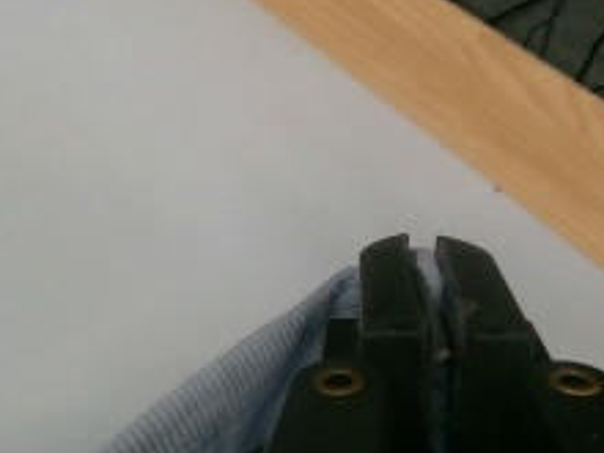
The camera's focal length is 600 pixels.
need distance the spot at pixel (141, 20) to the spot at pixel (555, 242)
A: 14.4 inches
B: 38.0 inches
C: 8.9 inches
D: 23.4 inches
C
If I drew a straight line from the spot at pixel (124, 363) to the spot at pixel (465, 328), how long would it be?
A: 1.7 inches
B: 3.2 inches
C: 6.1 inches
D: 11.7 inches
C
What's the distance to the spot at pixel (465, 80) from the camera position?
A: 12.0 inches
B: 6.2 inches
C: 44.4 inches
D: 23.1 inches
A
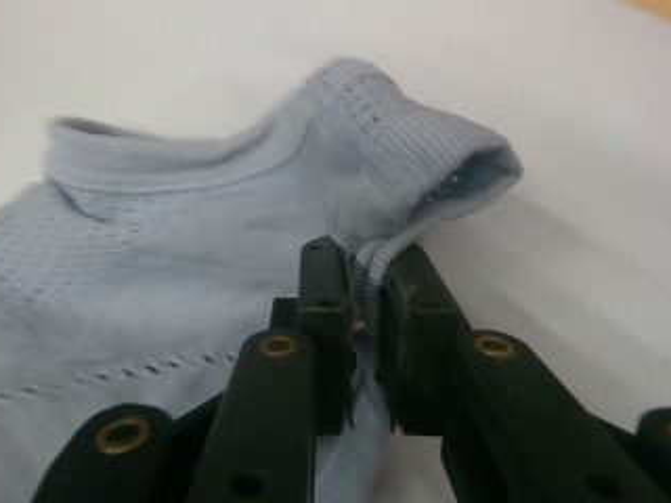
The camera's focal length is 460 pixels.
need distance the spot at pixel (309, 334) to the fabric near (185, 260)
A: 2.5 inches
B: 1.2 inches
A
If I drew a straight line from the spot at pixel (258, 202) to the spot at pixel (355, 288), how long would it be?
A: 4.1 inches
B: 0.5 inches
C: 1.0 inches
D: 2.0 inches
D
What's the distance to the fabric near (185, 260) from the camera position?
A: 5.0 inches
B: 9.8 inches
A
